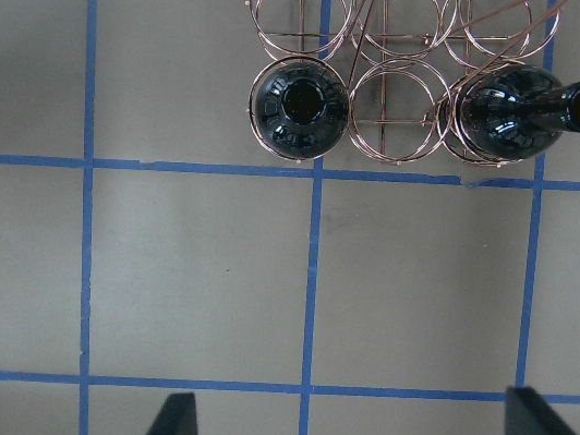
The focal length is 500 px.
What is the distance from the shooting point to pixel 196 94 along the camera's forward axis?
53.3 cm

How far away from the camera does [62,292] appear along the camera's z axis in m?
0.56

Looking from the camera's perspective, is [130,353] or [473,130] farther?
[130,353]

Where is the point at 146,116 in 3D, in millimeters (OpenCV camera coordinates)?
(-151, -107, 537)

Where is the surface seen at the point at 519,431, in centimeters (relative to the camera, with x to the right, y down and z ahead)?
(6.2, 5.7, 13.3)

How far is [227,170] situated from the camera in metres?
0.54

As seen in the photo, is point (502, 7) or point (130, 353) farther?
point (130, 353)

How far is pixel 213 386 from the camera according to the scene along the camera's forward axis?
1.852 ft

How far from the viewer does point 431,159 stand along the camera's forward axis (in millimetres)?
530

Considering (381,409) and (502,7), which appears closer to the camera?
(502,7)

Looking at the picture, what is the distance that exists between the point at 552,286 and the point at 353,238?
0.736ft

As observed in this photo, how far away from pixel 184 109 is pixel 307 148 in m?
0.21

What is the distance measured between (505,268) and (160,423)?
19.33 inches

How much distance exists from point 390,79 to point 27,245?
16.83 inches

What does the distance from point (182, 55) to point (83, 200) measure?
7.36 inches

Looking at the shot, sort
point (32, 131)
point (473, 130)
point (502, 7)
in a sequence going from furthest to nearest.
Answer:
point (32, 131) → point (502, 7) → point (473, 130)

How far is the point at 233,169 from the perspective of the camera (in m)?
0.54

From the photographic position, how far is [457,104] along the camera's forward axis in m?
0.41

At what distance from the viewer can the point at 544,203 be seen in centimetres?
53.1

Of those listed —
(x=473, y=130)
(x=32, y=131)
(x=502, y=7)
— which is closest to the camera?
(x=473, y=130)

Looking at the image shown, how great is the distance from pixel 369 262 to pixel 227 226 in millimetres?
158

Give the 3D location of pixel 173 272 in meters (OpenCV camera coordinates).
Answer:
(-0.125, 0.059, 0.553)

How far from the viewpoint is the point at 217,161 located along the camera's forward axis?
1.770ft
